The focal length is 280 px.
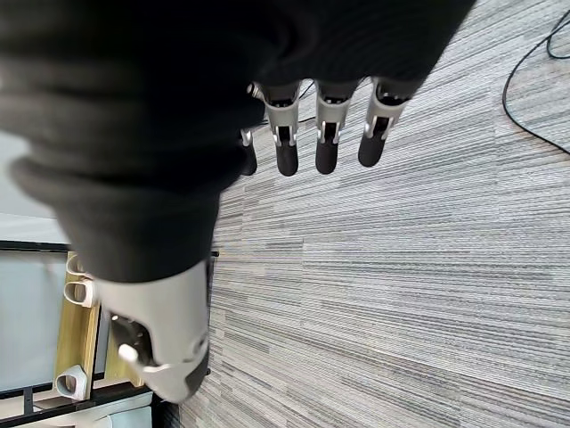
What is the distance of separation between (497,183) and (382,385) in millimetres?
506

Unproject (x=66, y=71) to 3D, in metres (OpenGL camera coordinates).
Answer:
(-0.029, 0.021, -0.039)

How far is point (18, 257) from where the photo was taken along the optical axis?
1.057 meters

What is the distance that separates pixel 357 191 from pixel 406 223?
6.61 inches

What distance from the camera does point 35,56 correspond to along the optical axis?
0.037 m

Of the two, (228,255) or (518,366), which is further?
(228,255)

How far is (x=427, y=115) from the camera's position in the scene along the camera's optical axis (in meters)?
0.666

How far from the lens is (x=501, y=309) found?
0.517 m

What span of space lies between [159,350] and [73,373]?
124.3 cm

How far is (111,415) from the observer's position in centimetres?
119.7

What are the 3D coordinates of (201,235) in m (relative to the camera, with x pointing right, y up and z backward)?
(-0.015, -0.002, -0.060)

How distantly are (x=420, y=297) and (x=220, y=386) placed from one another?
90.0cm

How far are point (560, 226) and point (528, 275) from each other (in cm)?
9.7

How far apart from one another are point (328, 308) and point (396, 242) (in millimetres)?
272

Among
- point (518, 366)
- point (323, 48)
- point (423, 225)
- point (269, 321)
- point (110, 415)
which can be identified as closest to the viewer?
point (323, 48)

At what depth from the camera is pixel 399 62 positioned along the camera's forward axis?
0.066 meters

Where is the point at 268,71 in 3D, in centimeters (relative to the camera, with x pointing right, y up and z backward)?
(-0.1, 3.4, -6.2)

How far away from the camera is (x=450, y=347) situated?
569 mm

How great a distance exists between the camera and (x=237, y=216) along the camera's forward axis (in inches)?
47.93

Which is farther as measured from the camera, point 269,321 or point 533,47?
point 269,321

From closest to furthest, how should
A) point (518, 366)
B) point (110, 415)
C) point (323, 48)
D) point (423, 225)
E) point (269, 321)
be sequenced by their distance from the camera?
1. point (323, 48)
2. point (518, 366)
3. point (423, 225)
4. point (269, 321)
5. point (110, 415)

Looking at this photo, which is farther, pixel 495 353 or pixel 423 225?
pixel 423 225

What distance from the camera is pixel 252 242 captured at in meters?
1.111
